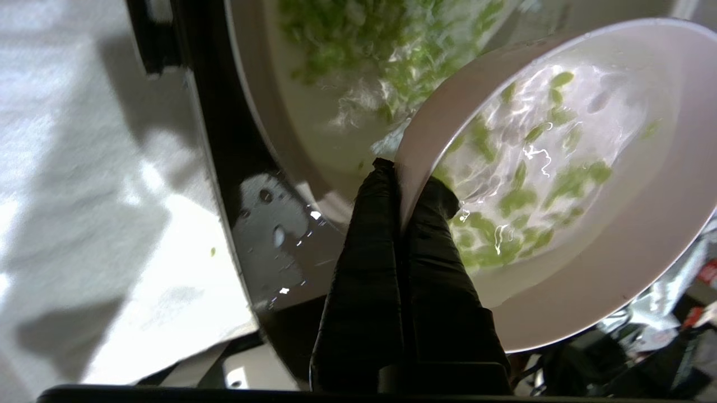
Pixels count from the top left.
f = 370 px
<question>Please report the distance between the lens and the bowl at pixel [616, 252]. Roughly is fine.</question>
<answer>~7 in</answer>
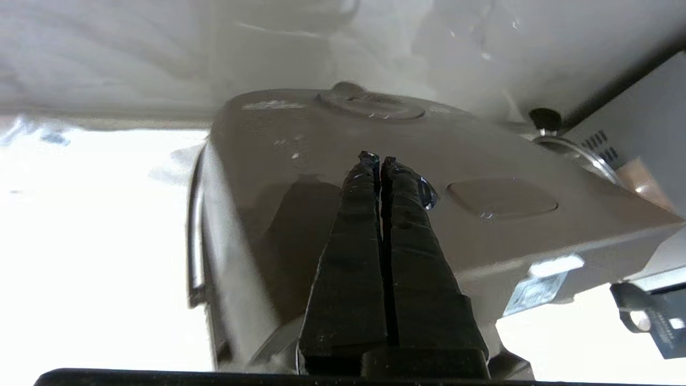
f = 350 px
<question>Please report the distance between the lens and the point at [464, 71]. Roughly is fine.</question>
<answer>~22 in</answer>
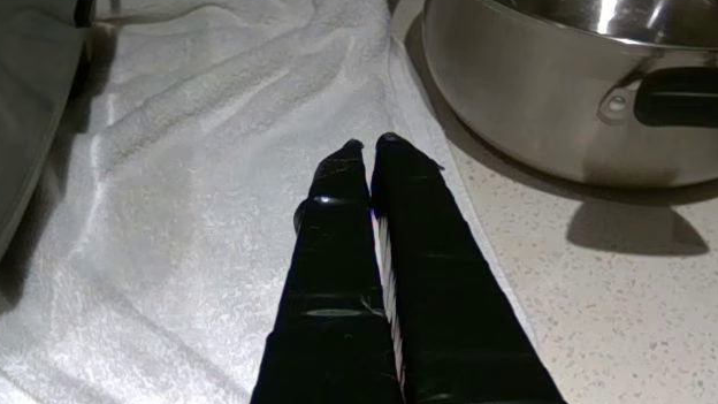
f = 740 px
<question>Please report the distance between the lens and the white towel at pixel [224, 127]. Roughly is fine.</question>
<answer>~18 in</answer>
